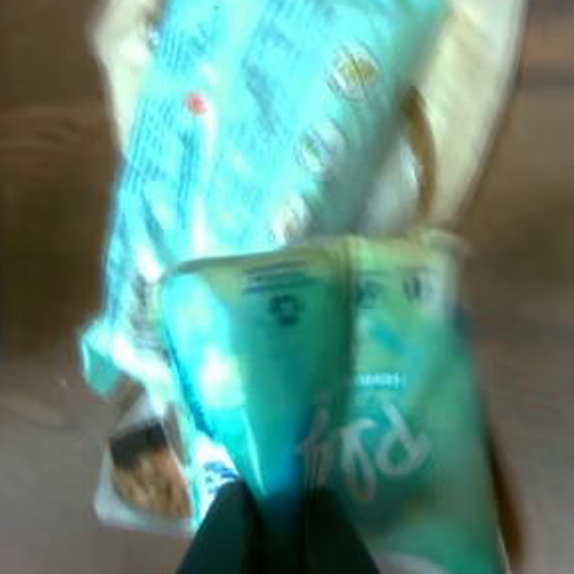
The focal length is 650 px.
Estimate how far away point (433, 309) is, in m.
0.10
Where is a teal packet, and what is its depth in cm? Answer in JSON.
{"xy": [293, 46], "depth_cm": 15.3}
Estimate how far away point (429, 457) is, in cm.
9.8
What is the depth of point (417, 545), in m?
0.09
